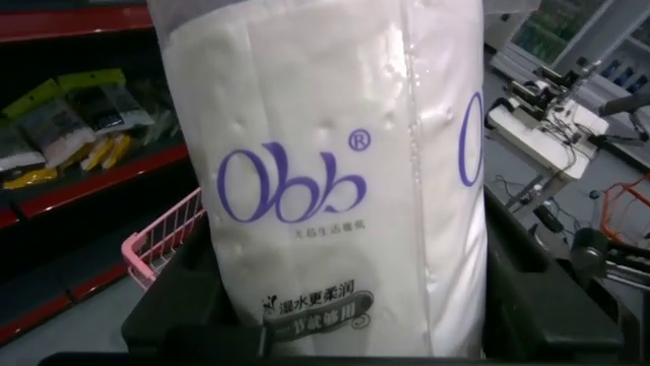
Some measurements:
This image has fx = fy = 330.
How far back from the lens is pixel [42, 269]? 1024 millimetres
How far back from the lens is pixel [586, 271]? 1334 millimetres
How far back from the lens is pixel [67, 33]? 568 millimetres
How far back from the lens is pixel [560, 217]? 2221 millimetres
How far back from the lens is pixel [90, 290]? 1060 millimetres
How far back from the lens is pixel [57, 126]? 802 millimetres
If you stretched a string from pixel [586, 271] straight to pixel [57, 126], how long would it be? 1873 millimetres
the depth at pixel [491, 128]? 1266 millimetres
